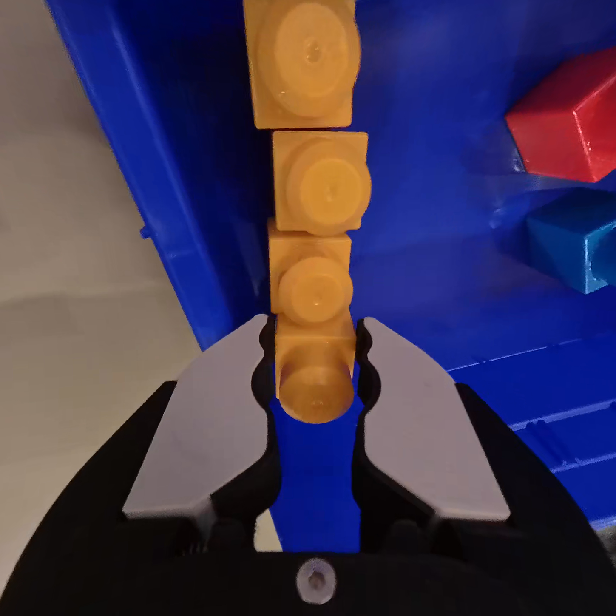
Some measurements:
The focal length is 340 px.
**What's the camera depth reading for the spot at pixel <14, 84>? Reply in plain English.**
Judging by eye, the spot at pixel <14, 84> is 13.7 centimetres from the camera.

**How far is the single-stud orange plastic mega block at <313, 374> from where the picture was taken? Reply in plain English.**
The distance from the camera to the single-stud orange plastic mega block at <313, 374> is 11.5 centimetres.

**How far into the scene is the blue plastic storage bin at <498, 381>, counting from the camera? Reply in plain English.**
The z-distance from the camera to the blue plastic storage bin at <498, 381> is 20.2 centimetres.

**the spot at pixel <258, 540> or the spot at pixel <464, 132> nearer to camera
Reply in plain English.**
Of the spot at pixel <258, 540> and the spot at pixel <464, 132>, the lower depth value goes to the spot at pixel <464, 132>.

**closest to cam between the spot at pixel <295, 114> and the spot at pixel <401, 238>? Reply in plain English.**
From the camera's viewpoint, the closer of the spot at pixel <295, 114> and the spot at pixel <401, 238> is the spot at pixel <295, 114>.

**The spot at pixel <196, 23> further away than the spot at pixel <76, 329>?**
no

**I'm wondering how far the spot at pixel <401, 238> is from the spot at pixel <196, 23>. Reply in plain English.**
Going straight from the spot at pixel <196, 23> to the spot at pixel <401, 238> covers 11.5 centimetres.

